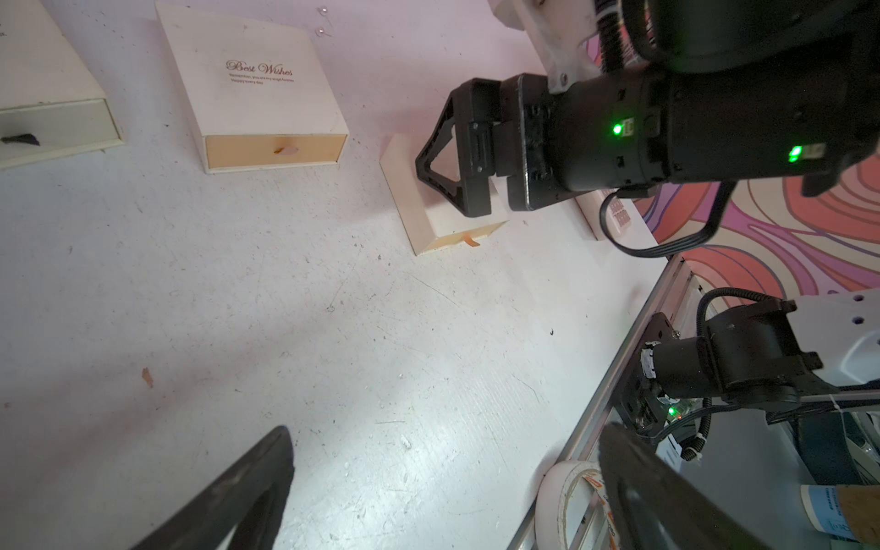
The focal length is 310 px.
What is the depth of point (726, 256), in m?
0.55
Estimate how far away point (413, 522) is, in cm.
19.5
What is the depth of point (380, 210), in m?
0.26
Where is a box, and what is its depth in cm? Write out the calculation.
Pixel: (264, 115)
Opposite edges: (188, 100), (318, 61)
Apparent size = sqrt((318 - 188)**2 + (100 - 61)**2) = 136 px
Actual size ~ 9.5 cm
Depth = focal length * actual size / apparent size = 310 * 9.5 / 136 = 21.7 cm
